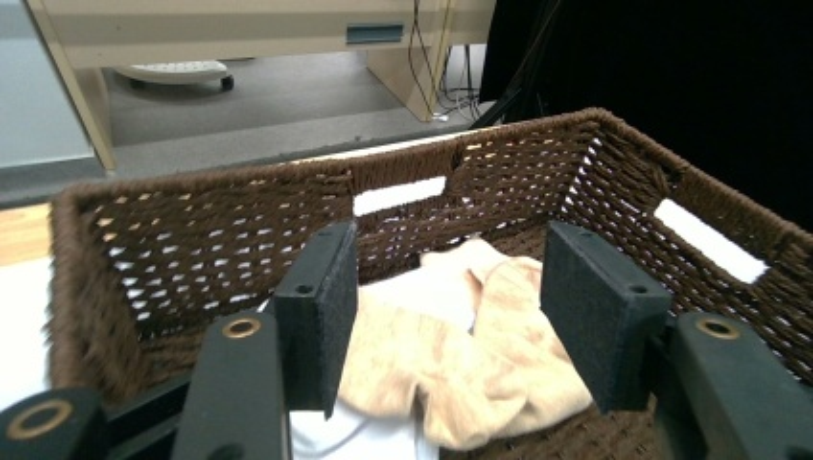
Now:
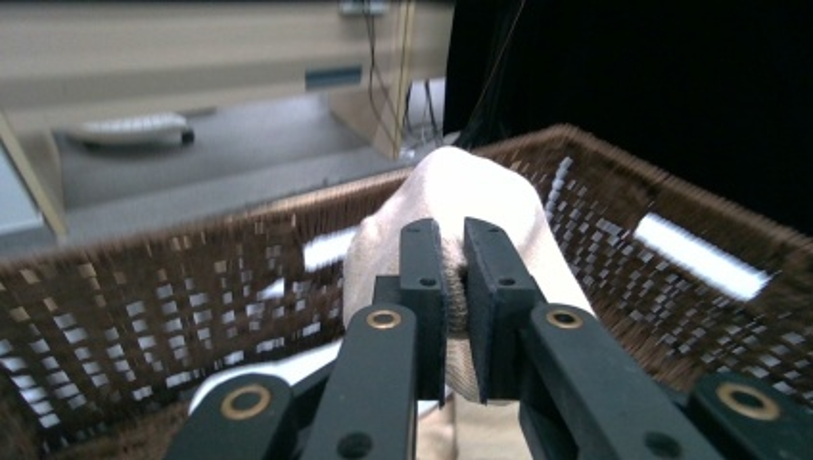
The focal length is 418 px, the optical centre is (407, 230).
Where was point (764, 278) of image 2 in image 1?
[762, 267]
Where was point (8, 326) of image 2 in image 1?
[128, 237]
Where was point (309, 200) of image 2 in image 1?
[362, 157]
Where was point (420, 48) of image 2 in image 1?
[465, 10]
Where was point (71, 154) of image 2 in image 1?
[119, 92]
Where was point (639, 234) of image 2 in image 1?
[655, 216]
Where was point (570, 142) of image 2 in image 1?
[602, 125]
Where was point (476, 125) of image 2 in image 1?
[513, 94]
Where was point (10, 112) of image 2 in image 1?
[69, 46]
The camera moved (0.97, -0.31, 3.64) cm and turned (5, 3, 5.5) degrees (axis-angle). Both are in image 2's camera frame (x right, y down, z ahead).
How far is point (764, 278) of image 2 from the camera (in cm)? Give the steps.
Match in image 1: (762, 267)
Lens distortion: small
Without the rotation = (762, 267) rotated by (-5, -3, -5.5) degrees = (732, 270)
Parallax in x = 732 - 764 = -32 px
Pixels from centre = 732 - 407 = 325 px
Depth = (focal length · move right - pixels from centre · move ahead) / parallax = (418 · 0.97 - 325 · 3.64) / (-32) = (405.46 - 1183) / (-32) = -777.54 / (-32) = 24.3 cm
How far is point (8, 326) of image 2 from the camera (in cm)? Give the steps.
Match in image 1: (128, 237)
Lens distortion: small
Without the rotation = (128, 237) rotated by (-5, -3, -5.5) degrees = (97, 304)
Parallax in x = 97 - 8 = 89 px
Pixels from centre = 97 - 407 = -310 px
Depth = (focal length · move right - pixels from centre · move ahead) / parallax = (418 · 0.97 - (-310) · 3.64) / 89 = (405.46 - (-1128.4)) / 89 = 1533.86 / 89 = 17.2 cm
